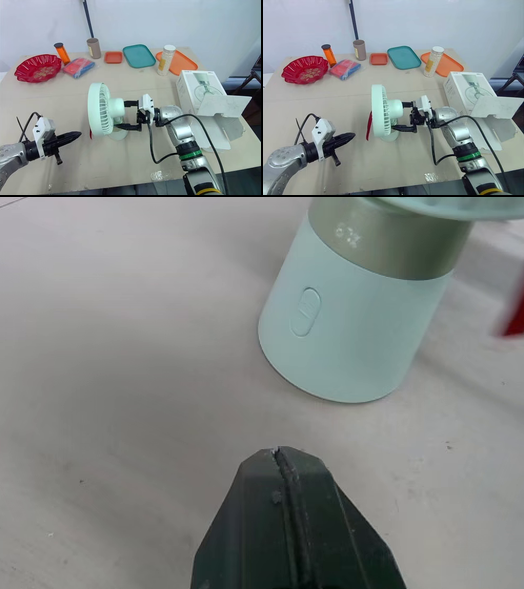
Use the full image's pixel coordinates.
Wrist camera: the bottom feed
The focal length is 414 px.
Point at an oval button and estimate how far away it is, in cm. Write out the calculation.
Location: (306, 309)
Opposite edges: (296, 335), (314, 290)
Size in the image = √((314 - 296)² + (335 - 290)²) = 48 px
Actual size ≈ 2.0 cm
Distance from the camera = focal length × actual size / size in the image = 414 × 2.0 / 48 = 17.2 cm
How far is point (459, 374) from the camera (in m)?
0.212
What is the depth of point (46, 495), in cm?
13.9
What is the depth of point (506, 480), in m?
0.177
